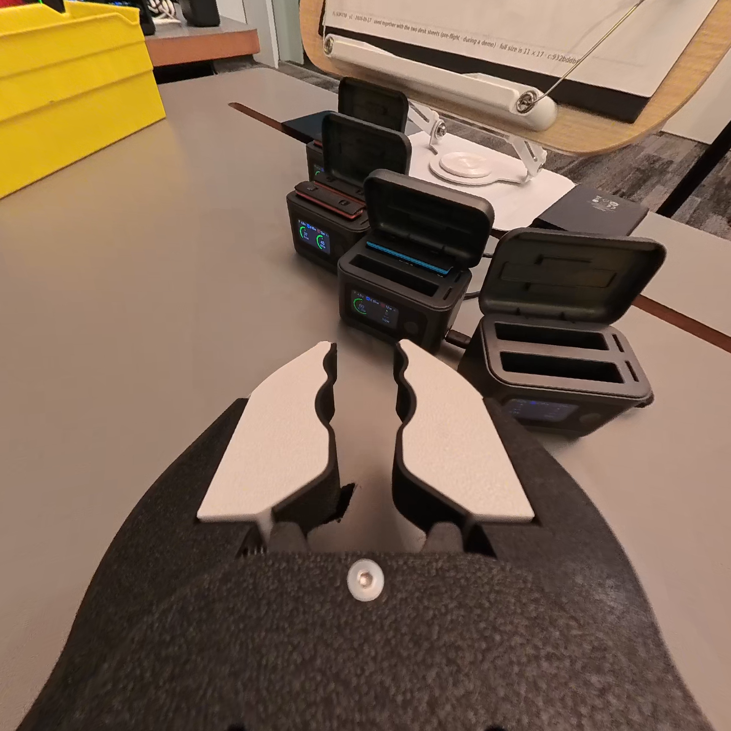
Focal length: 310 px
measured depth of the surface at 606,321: 7in
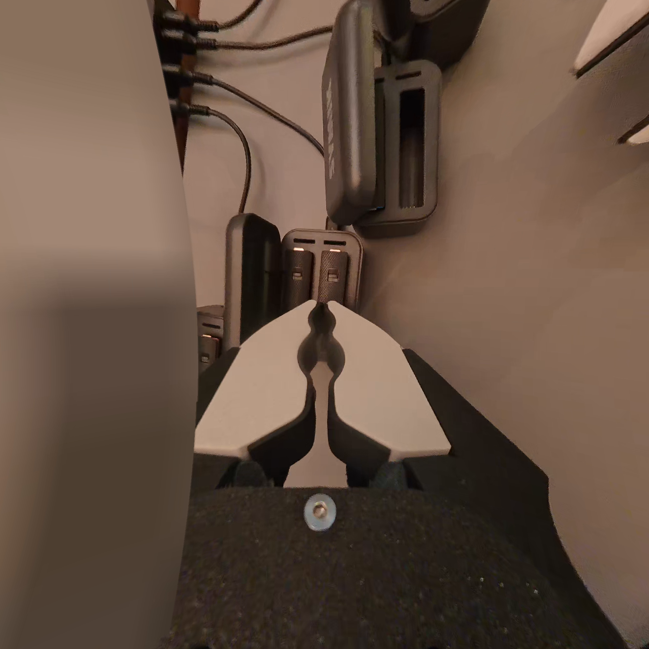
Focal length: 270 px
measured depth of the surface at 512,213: 7in
